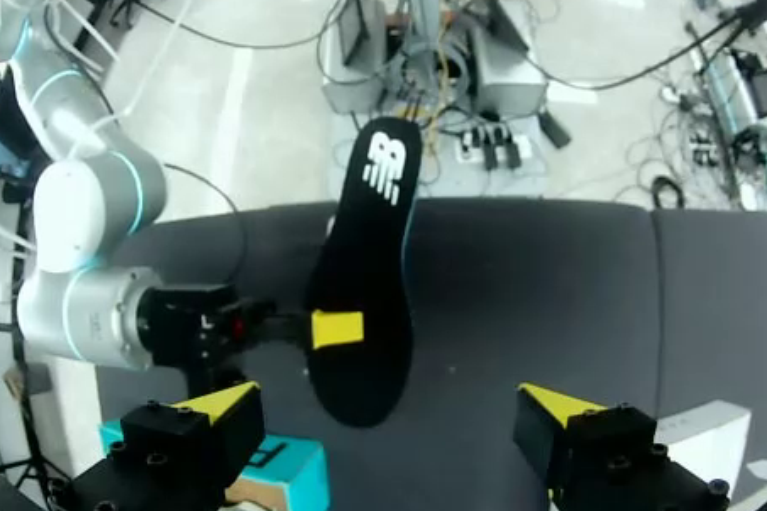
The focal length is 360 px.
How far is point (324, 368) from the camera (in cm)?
27.4
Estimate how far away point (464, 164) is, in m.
1.218
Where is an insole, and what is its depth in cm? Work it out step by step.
Pixel: (359, 379)
Endpoints: (313, 269), (401, 273)
Size in the image = sqrt((401 - 313)**2 + (273 - 269)**2) = 88 px
Real size ~ 6.9 cm
Depth = focal length * real size / size in the image = 360 * 6.9 / 88 = 28.2 cm
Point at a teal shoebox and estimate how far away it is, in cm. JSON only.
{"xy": [283, 478], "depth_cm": 39.4}
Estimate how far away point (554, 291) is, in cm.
51.7
